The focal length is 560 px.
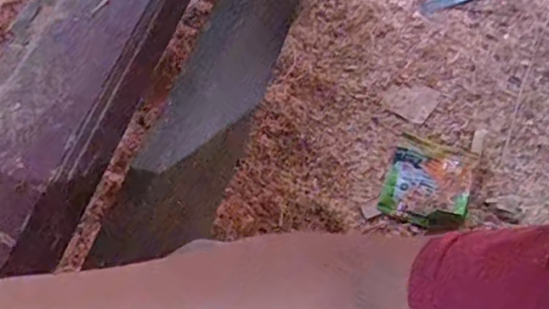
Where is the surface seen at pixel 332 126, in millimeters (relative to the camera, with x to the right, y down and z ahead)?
(114, -54, 1107)

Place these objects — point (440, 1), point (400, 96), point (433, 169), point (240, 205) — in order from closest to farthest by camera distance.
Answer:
point (240, 205), point (433, 169), point (400, 96), point (440, 1)

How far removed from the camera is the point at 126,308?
0.30 meters

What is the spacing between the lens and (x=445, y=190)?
1.02 metres

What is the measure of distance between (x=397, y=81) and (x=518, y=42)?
0.28 metres

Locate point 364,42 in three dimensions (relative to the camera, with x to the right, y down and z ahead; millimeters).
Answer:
(195, -245, 1229)

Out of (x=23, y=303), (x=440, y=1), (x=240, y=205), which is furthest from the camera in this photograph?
(x=440, y=1)

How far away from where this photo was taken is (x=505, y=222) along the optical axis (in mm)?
989

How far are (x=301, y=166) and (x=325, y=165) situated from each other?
4.9 centimetres

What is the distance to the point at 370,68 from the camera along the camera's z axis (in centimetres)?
119.9

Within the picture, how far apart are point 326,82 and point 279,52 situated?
116mm

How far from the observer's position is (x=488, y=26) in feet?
4.10

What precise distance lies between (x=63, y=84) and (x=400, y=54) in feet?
2.93

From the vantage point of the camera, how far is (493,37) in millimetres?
1235

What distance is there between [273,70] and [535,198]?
0.54m

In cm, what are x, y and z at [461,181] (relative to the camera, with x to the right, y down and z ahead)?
(33.6, 4.8, 102.9)

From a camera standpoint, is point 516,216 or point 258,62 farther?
point 258,62

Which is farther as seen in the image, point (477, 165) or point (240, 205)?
point (477, 165)

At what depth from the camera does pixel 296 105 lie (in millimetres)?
1103

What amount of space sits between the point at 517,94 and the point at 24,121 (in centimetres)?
100.3

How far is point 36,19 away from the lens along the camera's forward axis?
51.6cm

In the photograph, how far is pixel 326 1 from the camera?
4.220 feet

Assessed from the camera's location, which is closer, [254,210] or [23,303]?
[23,303]
